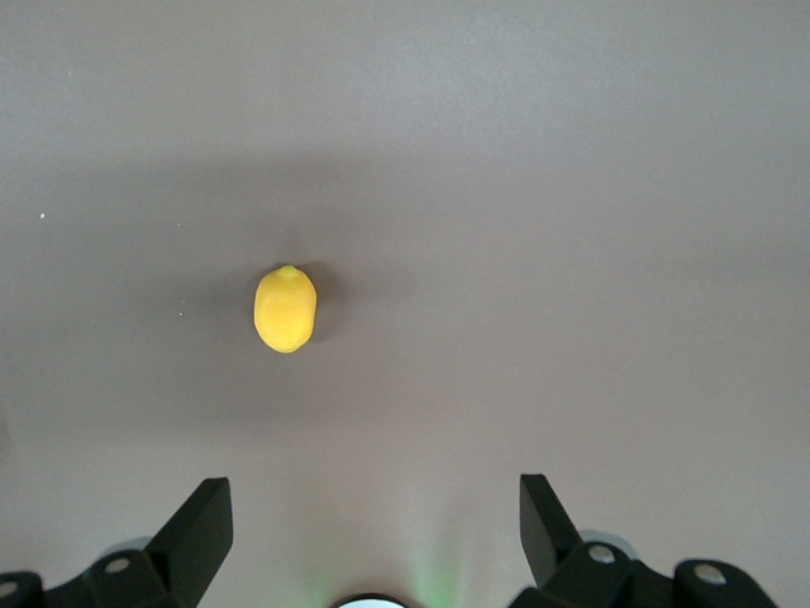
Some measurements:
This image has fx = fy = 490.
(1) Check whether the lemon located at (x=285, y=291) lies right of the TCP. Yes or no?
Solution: No.
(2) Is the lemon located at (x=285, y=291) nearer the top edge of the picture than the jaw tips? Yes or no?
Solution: Yes.
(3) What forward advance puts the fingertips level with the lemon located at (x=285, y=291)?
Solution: It's 30.6 cm.
